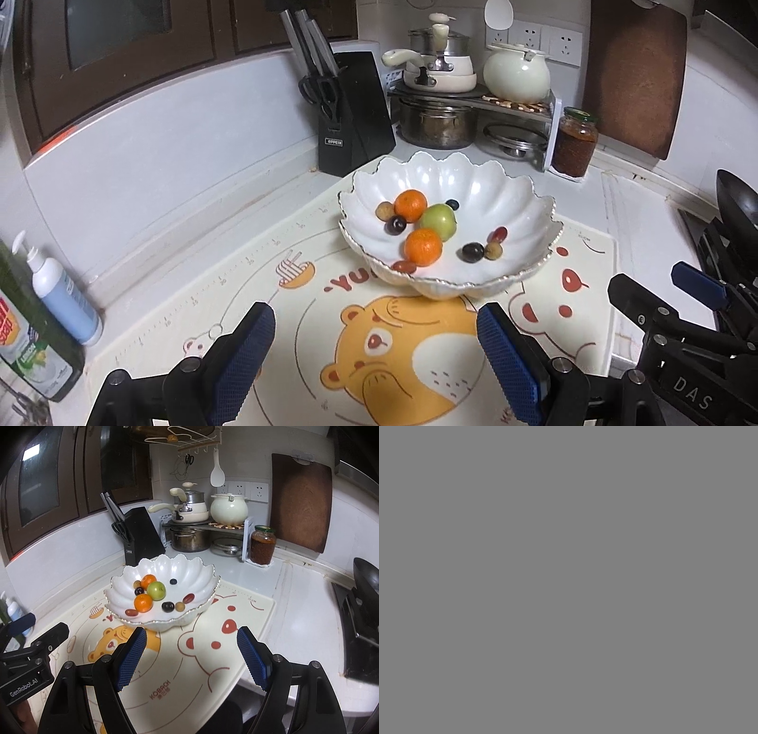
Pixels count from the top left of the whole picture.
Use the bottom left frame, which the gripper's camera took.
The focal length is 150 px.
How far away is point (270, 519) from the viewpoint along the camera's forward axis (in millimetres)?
511

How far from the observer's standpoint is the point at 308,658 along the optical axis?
20.6 cm

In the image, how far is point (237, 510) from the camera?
1.589 feet

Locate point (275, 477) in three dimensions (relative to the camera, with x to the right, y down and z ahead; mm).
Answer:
(339, -450, 386)

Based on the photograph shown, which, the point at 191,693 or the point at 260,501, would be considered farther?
the point at 260,501

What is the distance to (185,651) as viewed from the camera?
10.32 inches

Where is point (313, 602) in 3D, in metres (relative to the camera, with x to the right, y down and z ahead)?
(0.378, 0.041, 0.336)

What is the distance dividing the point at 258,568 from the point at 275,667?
0.507 metres

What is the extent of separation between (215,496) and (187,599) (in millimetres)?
429

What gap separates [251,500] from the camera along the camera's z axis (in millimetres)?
536

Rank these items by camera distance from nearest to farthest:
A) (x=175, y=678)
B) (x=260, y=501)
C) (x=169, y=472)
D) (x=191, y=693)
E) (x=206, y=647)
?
(x=191, y=693), (x=175, y=678), (x=206, y=647), (x=260, y=501), (x=169, y=472)

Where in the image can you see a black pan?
(364, 577)

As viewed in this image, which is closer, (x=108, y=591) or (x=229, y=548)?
(x=108, y=591)

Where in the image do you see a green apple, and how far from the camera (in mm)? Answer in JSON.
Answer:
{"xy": [156, 590], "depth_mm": 351}

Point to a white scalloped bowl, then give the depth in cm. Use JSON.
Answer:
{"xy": [189, 572], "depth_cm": 43.8}

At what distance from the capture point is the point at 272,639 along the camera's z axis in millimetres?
264

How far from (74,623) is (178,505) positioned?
59.0cm

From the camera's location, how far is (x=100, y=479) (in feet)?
1.317

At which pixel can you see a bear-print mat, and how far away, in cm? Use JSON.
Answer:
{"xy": [213, 658], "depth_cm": 24.5}

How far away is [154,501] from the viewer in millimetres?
617

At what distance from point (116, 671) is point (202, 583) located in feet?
1.138
